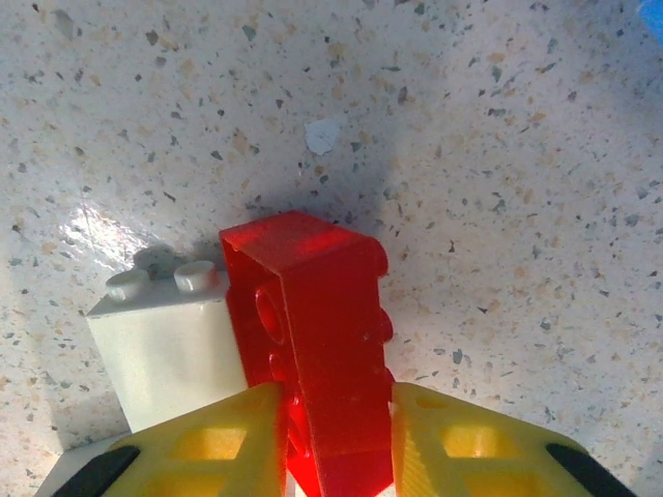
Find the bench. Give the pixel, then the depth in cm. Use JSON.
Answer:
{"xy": [518, 155], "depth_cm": 9.6}

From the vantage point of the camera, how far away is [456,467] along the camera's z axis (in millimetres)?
57

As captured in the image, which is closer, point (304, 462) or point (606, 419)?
point (304, 462)

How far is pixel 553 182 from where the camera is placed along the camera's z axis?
0.099 metres

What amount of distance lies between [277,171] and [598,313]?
0.321 feet

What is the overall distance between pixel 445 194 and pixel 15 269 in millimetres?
108

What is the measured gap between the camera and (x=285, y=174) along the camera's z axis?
95 millimetres

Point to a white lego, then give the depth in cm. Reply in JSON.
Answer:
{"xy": [166, 347], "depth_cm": 9.3}

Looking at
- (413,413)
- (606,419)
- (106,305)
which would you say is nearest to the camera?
(413,413)

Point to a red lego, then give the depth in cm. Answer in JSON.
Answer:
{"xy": [316, 331], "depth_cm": 7.3}

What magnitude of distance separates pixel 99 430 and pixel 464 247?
11.7cm

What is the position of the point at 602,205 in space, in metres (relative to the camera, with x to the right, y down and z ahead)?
(0.069, -0.012, 0.102)

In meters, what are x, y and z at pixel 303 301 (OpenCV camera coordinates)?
(-0.005, 0.008, 0.070)

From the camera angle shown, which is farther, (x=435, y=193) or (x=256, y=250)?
(x=435, y=193)

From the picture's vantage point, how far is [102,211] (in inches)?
3.75

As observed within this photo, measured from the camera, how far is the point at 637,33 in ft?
0.288

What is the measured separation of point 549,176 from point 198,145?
84 millimetres

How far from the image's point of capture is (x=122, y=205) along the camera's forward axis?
0.095m

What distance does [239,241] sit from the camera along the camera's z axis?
0.084 metres

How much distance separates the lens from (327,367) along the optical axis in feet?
0.249
